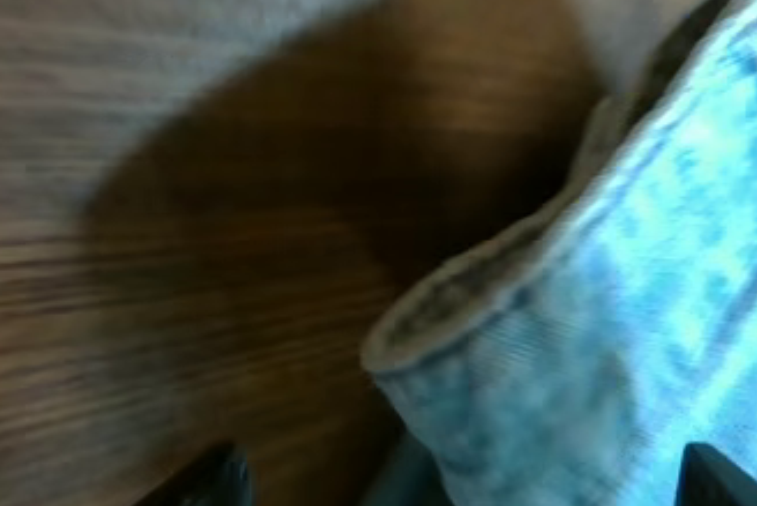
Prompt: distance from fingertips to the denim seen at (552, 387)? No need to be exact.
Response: ~2 centimetres

